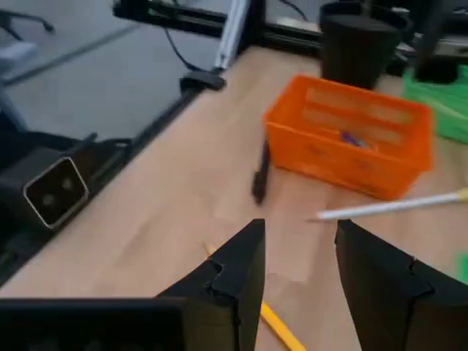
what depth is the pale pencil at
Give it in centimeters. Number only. 29.2
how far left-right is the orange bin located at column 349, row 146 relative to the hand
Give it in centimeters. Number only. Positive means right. +5.0
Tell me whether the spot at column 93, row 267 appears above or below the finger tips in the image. Below
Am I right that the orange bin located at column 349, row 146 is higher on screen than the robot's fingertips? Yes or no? Yes
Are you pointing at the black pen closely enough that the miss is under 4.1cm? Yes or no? No
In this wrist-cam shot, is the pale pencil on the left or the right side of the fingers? right
